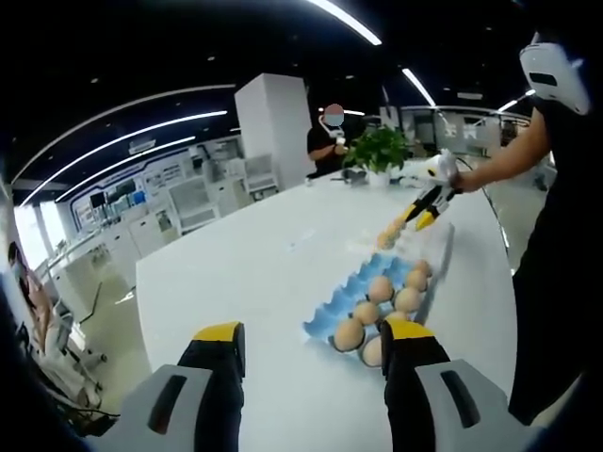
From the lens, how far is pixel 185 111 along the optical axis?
11.577ft

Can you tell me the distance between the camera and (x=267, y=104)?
113.13 inches

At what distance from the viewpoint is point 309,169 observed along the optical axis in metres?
3.625

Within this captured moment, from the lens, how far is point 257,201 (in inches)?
115.01

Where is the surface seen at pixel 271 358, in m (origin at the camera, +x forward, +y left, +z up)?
(0.260, 0.056, -0.199)

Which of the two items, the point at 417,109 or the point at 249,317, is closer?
the point at 249,317

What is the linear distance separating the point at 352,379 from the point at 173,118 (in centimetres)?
559.9

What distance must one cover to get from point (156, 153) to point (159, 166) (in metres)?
0.725

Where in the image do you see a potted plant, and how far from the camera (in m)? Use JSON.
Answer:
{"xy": [379, 149], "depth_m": 0.897}

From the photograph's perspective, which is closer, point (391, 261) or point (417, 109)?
point (391, 261)

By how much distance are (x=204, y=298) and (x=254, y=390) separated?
274mm

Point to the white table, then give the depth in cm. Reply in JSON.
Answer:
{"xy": [264, 273], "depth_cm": 47.9}

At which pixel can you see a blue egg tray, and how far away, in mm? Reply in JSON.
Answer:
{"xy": [347, 294], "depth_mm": 334}

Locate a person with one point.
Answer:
(330, 141)

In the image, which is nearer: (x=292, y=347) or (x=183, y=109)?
(x=292, y=347)

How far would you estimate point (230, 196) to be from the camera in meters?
2.526

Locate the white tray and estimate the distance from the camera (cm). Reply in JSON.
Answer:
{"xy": [439, 247], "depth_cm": 39.2}

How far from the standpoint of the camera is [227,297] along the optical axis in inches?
16.24

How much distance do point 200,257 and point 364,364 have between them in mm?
607

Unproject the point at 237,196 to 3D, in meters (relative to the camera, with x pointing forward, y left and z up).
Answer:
(2.647, 0.981, 0.463)

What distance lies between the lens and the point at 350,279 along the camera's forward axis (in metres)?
0.361

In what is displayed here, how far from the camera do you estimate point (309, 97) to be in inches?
142.38
